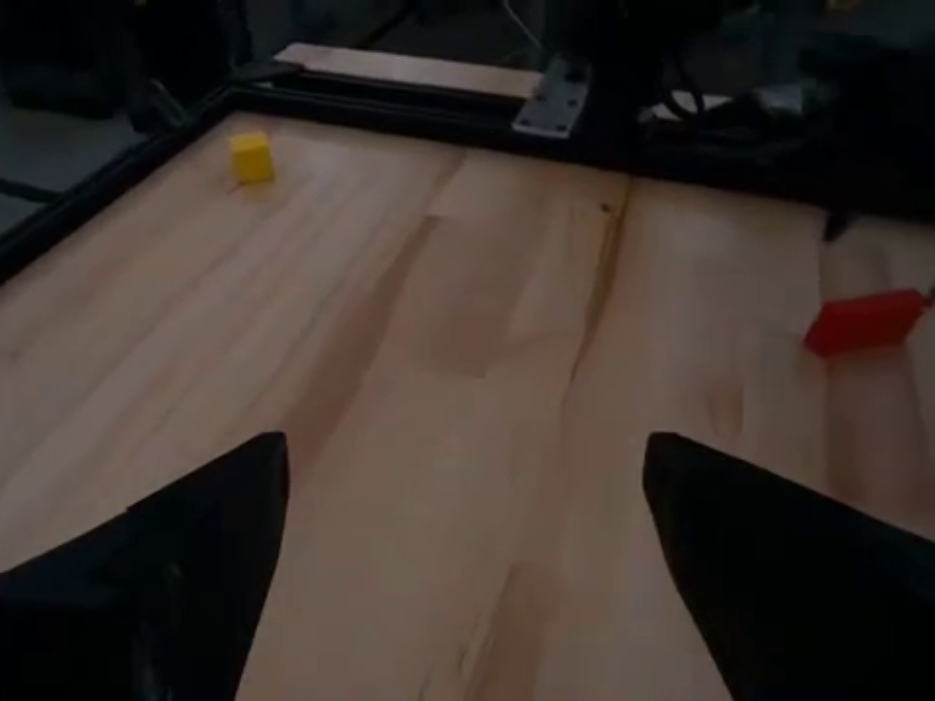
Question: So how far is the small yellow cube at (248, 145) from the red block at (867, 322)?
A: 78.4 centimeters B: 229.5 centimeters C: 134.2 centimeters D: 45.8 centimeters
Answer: D

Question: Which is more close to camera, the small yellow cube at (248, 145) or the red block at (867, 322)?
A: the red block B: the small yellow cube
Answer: A

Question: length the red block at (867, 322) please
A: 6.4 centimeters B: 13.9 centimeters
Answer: A

